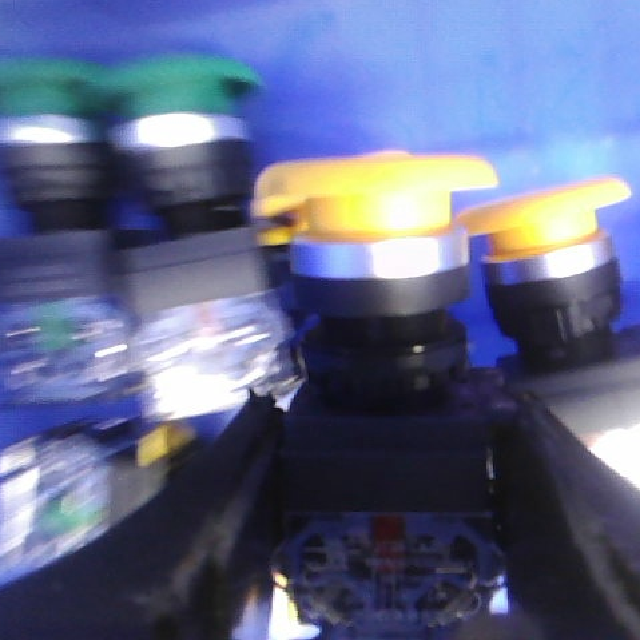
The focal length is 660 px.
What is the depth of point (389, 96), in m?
0.17
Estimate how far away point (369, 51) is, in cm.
17.2
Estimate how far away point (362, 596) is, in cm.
10.4
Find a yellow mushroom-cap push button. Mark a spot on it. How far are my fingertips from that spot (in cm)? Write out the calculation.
Where the fingertips would meet: pixel (383, 478), depth ≈ 11.6 cm
Yellow mushroom-cap push button: pixel (549, 265), depth ≈ 14.1 cm
Ahead = object depth - fingertip depth = 14.1 - 11.6 = 2.5 cm
Right of the fingertips ≈ 3.5 cm
Down from the fingertips ≈ -3.9 cm
Straight-line distance = sqrt(ahead^2 + right^2 + down^2) = sqrt(2.5^2 + 3.5^2 + (-3.9)^2) = 5.8 cm
